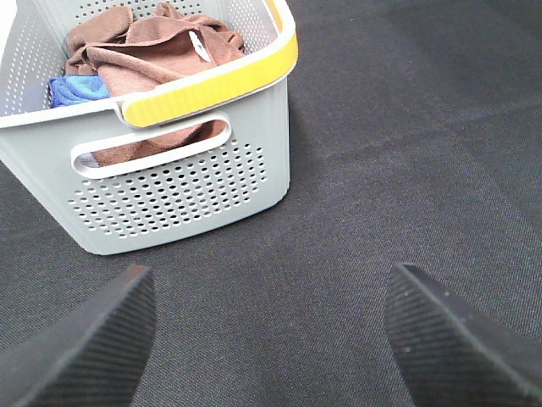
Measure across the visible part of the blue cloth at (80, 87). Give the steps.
Physical span ≈ 6.5 cm
Edge pixels: (48, 93), (103, 83)
Span in pixels = √((103 - 48)² + (93 - 83)²) = 56 px
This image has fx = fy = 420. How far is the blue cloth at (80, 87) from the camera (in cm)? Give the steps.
Depth = focal length × physical span / span in pixels = 420 × 6.5 / 56 = 48.8 cm
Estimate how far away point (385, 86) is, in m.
0.558
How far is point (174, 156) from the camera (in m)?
0.336
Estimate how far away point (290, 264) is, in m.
0.401
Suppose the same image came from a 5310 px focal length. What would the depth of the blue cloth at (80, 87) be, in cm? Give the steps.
Depth = focal length × physical span / span in pixels = 5310 × 6.5 / 56 = 616.3 cm
